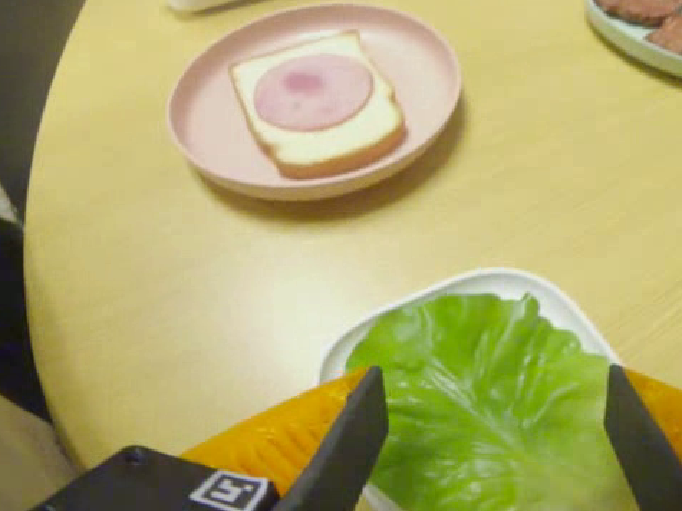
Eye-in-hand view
Not the pixel distance, the real one: how far is the point at 633,85 from the point at 155,282? In cm, please. Round it.
Answer:
41
From the camera, how far is the point at 593,270? In cm, please. Round it.
Answer:
25
Which one is closer to the lens, the point at 155,282 or the point at 629,69, in this image?
Answer:
point at 155,282
Let me know the depth of the point at 326,157. In cm, please. Round it.
Answer:
28
Give me the range from the camera to the point at 633,85. In cm, please. Round it.
Answer:
32
